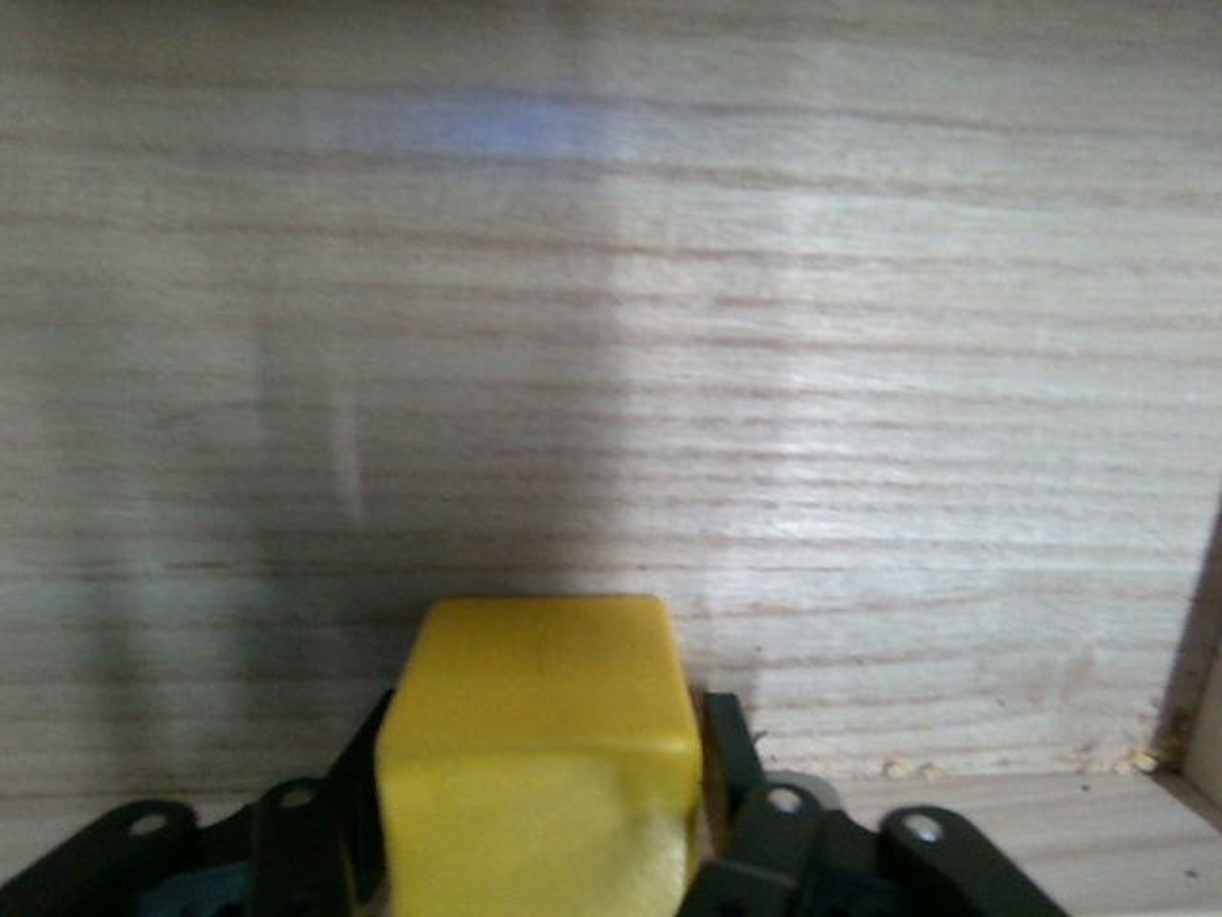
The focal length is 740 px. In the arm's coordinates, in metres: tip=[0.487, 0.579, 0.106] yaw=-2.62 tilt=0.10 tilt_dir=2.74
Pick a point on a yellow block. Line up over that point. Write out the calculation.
Yellow block: pixel (541, 755)
Going straight down, the gripper lands at: (567, 730)
Offset right in the picture ≈ -0.003 m
Offset up in the picture ≈ 0.026 m (as if seen from straight overhead; perspective puts the point's pixel below the landing spot)
Picture right, in the arm's axes = (cos(yaw), sin(yaw)) = (cos(-2.62), sin(-2.62)) = (-0.867, -0.498)
Picture up, in the arm's axes = (-sin(yaw), cos(yaw)) = (0.498, -0.867)
Move = offset right × picture right + offset up × picture up = -0.003 × (-0.867, -0.498) + 0.026 × (0.498, -0.867) = (0.016, -0.021) m
New position = tip + move = (0.487, 0.579) + (0.016, -0.021) = (0.503, 0.558) m
Distance to move = √(0.016² + (-0.021)²) = 0.026 m
Lined up before moving (within 0.02 m)? 0.026 ≥ 0.02, so no
